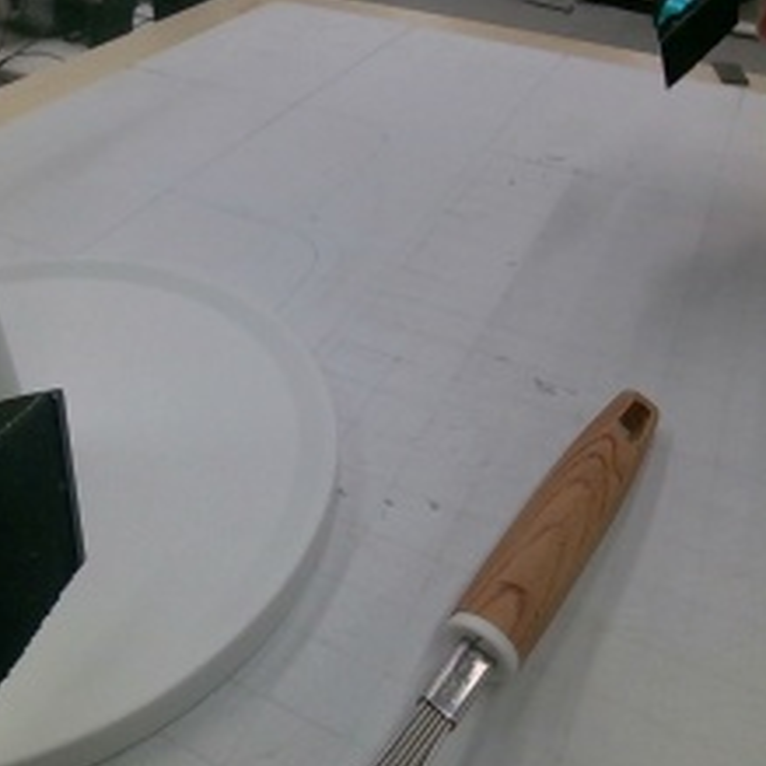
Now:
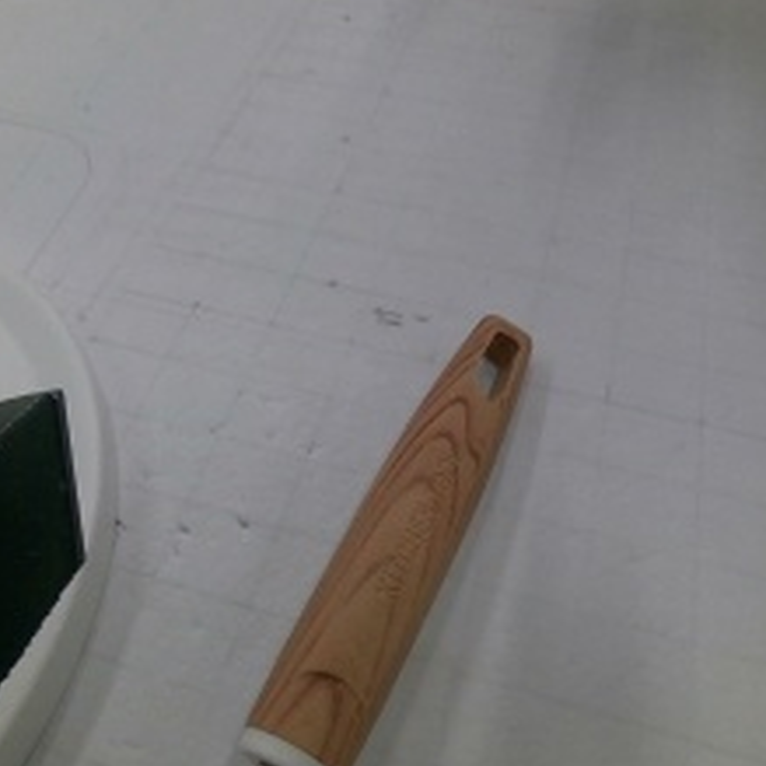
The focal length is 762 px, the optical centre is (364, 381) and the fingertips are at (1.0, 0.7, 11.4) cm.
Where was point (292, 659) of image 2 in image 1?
[488, 574]
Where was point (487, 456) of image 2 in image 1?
[626, 481]
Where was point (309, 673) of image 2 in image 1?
[503, 582]
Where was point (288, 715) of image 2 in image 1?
[488, 604]
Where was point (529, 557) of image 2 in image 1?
[655, 560]
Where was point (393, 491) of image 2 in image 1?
[560, 485]
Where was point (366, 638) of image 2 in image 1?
[542, 570]
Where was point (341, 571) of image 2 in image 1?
[521, 530]
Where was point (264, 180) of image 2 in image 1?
[449, 282]
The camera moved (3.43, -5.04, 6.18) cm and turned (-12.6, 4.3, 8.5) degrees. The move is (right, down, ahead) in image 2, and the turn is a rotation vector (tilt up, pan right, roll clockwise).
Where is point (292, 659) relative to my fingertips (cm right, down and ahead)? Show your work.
In image 1: (488, 574)
Lens distortion: small
With the camera's turn undone = (488, 574) rotated by (12.6, -4.3, -8.5) degrees = (441, 387)
Shift in y = 387 - 659 = -272 px
Pixels from centre = 387 - 381 = 6 px
Depth = (focal length * move down - pixels from centre * move ahead) / shift = (762 * (-5.04) - 6 * 6.18) / (-272) = (-3840.48 - 37.08) / (-272) = -3877.56 / (-272) = 14.3 cm
Right of the camera = (x - centre x) * depth / focal length = (292 - 364) * 14.3 / 762 = -1.4 cm
Down from the camera = (y - centre y) * depth / focal length = (659 - 381) * 14.3 / 762 = 5.2 cm
From the fingertips = (right, down, depth) - fingertips = (-1.4, 5.2, 14.3) - (1.0, 0.7, 11.4) = (-2.4, 4.5, 2.9) cm
Between the fingers? no
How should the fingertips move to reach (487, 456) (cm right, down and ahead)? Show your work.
In image 1: (626, 481)
Lens distortion: small
With the camera's turn undone = (626, 481) rotated by (12.6, -4.3, -8.5) degrees = (563, 278)
Shift in y = 278 - 456 = -178 px
Pixels from centre = 278 - 381 = -103 px
Depth = (focal length * move down - pixels from centre * move ahead) / shift = (762 * (-5.04) - (-103) * 6.18) / (-178) = (-3840.48 - (-636.54)) / (-178) = -3203.94 / (-178) = 18.0 cm
Right of the camera = (x - centre x) * depth / focal length = (487 - 364) * 18.0 / 762 = 2.9 cm
Down from the camera = (y - centre y) * depth / focal length = (456 - 381) * 18.0 / 762 = 1.8 cm
From the fingertips = (right, down, depth) - fingertips = (2.9, 1.8, 18.0) - (1.0, 0.7, 11.4) = (1.9, 1.1, 6.6) cm
Between the fingers? no
